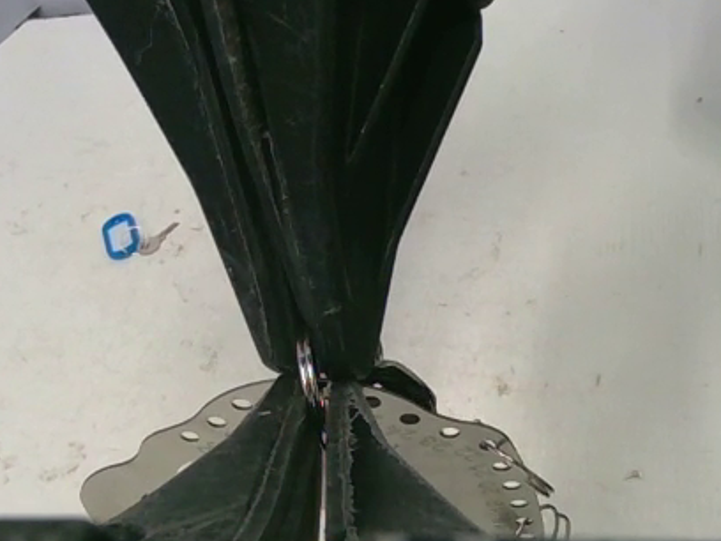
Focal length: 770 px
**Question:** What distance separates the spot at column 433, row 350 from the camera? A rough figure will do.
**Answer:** Depth: 38cm.

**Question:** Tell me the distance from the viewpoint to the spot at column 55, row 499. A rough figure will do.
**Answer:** The camera is 36cm from the spot at column 55, row 499.

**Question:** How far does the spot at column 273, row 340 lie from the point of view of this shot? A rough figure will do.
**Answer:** The camera is 14cm from the spot at column 273, row 340.

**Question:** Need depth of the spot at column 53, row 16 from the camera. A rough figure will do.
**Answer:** Approximately 91cm.

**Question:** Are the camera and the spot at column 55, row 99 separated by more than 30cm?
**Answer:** yes

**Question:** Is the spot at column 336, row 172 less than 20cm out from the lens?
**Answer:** yes

